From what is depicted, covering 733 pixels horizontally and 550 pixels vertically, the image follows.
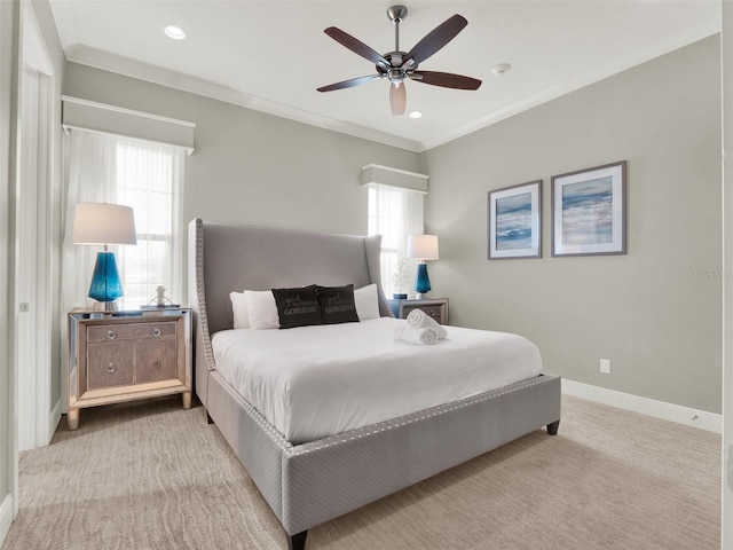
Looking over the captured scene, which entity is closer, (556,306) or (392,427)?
(392,427)

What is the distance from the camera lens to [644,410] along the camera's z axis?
3062 millimetres

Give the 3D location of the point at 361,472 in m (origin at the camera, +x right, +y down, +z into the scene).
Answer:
(-0.02, 0.86, 1.69)

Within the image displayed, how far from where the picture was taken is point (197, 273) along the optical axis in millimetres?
3205

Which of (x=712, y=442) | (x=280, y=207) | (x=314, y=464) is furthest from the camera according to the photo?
(x=280, y=207)

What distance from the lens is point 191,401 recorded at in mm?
3229

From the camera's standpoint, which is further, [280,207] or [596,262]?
[280,207]

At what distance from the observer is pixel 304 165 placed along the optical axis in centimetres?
425

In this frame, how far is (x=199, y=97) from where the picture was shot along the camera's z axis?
363 cm

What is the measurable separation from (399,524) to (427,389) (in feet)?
2.03

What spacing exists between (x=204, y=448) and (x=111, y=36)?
3043 mm

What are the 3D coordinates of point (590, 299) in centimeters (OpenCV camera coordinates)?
(197, 22, 340)

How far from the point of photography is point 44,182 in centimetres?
250

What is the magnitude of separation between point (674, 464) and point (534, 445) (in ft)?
2.45

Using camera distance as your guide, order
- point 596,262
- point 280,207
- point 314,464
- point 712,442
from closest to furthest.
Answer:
point 314,464 → point 712,442 → point 596,262 → point 280,207

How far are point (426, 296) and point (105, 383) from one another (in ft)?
11.2

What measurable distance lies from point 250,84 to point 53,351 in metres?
2.73

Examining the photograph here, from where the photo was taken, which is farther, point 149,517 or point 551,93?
point 551,93

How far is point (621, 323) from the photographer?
3.21 metres

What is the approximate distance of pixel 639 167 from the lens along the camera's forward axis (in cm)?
309

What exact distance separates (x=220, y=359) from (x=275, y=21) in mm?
2388

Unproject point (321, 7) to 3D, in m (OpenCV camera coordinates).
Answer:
(-0.30, -1.79, 2.58)

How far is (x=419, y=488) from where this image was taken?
2016mm
